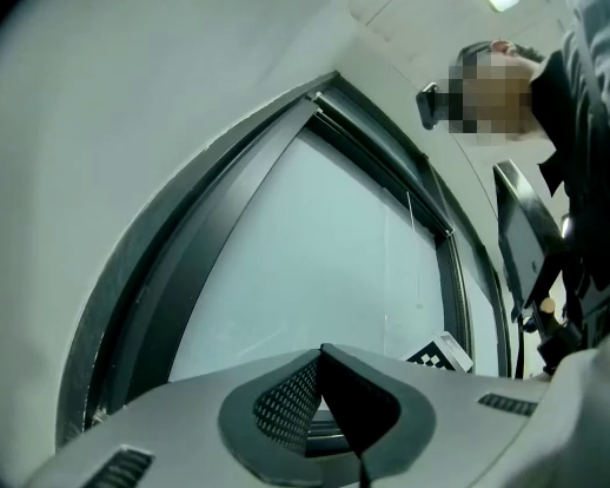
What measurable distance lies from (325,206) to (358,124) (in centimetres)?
32.8

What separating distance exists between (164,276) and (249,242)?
14.9 centimetres

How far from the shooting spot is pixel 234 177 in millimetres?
250

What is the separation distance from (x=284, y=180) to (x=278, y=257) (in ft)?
0.600

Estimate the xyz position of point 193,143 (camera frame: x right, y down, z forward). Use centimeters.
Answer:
(-15.2, -14.0, 21.1)

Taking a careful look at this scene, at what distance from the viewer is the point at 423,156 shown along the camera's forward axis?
118.5 centimetres

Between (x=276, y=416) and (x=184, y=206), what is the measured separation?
0.740 ft

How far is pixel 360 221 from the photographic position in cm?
47.4

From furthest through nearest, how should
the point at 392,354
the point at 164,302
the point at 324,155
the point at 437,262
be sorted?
the point at 437,262 > the point at 324,155 > the point at 392,354 > the point at 164,302

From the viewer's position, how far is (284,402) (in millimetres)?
62

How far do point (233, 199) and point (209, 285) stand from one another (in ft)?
0.418

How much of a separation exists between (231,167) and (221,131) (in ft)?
0.217

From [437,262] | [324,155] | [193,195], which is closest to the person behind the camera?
[193,195]

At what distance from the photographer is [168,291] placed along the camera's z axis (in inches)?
6.38

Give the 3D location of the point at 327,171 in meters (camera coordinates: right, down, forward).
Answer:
(0.062, -0.206, 0.486)

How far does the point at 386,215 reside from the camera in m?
0.560

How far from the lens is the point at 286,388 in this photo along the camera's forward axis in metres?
0.065

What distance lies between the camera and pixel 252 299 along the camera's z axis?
26.3cm

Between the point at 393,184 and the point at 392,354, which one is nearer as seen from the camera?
the point at 392,354

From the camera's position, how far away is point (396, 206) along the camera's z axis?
62.1 cm

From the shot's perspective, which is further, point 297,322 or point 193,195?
point 297,322

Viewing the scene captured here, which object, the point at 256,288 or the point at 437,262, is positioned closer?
the point at 256,288

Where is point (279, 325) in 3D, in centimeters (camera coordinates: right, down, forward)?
(-4.2, 13.1, 26.6)
